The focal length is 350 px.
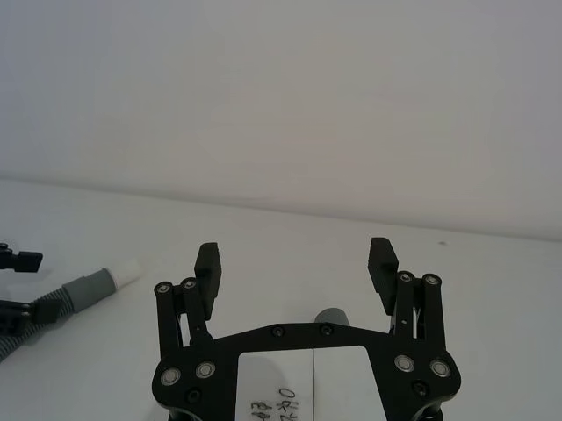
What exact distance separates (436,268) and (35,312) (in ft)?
1.202

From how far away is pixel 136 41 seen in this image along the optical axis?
36.6 centimetres

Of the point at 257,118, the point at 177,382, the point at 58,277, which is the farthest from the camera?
the point at 257,118

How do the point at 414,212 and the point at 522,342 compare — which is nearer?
the point at 522,342

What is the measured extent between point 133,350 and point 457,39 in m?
0.396

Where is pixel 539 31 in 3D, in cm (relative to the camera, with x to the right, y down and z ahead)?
(23.8, -16.6, 31.7)

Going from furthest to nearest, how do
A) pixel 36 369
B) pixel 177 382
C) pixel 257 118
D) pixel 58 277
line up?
pixel 257 118 > pixel 58 277 > pixel 36 369 > pixel 177 382

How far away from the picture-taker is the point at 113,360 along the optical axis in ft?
0.832

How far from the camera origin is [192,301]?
140mm

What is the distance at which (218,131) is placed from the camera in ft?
1.345

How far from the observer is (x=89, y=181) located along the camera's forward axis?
18.73 inches

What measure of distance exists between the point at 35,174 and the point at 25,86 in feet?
0.420

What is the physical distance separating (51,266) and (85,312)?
79 mm

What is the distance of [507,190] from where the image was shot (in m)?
0.402

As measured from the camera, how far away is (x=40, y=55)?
38.6 centimetres

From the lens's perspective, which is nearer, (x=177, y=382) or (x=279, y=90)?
(x=177, y=382)

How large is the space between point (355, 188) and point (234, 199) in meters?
0.158

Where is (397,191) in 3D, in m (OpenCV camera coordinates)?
(0.139, -0.023, 0.419)

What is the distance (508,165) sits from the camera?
386mm

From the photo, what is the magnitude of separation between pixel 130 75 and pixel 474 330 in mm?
437

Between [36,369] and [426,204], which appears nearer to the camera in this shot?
[36,369]

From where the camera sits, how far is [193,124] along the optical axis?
409mm

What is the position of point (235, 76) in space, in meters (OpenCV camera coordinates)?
(-0.051, -0.145, 0.372)
